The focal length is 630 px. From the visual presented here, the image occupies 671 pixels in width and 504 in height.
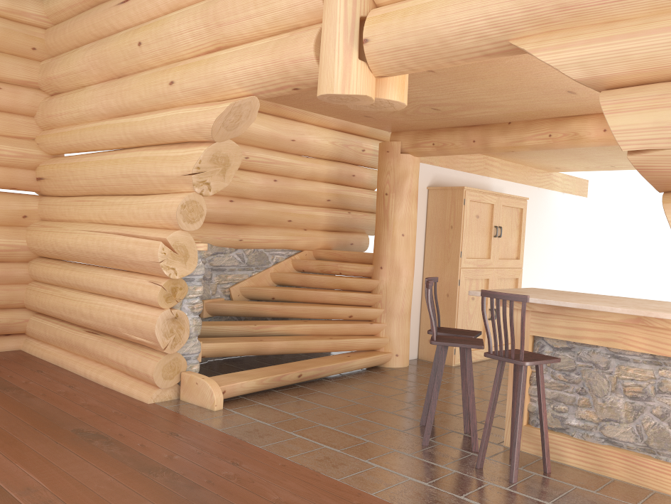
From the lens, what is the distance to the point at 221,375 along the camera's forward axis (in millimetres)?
6263

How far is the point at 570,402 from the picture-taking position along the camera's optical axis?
16.1 feet

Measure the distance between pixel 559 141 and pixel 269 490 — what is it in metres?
4.74

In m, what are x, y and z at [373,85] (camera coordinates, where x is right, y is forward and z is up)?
(0.26, 4.32, 1.13)

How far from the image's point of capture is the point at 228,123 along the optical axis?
17.5 ft

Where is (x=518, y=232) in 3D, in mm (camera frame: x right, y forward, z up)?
(2787, 9640, 302)

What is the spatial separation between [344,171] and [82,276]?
405 cm

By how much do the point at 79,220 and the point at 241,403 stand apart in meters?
2.98

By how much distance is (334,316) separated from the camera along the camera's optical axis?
804cm

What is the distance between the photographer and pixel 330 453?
478 centimetres

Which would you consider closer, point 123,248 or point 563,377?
point 563,377

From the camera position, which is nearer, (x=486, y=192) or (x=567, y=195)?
(x=486, y=192)

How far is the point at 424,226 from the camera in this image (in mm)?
8811

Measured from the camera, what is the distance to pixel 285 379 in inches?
258

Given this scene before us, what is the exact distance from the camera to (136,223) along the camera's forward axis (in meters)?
6.35

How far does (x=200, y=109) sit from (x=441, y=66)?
7.71 feet

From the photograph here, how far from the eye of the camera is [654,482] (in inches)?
175

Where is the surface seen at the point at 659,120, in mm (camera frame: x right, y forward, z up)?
(1449, 2845, 586)

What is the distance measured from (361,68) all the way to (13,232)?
18.1 feet

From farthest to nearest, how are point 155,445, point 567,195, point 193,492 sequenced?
point 567,195
point 155,445
point 193,492

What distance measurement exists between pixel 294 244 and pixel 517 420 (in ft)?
15.7

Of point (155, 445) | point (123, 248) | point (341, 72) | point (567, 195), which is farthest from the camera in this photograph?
point (567, 195)

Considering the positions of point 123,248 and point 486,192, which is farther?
point 486,192
